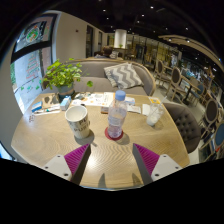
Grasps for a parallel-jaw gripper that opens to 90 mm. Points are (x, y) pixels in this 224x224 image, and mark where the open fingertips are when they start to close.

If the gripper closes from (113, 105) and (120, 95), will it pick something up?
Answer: Yes

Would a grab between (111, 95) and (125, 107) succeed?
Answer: Yes

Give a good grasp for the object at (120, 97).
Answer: [[111, 99], [126, 99]]

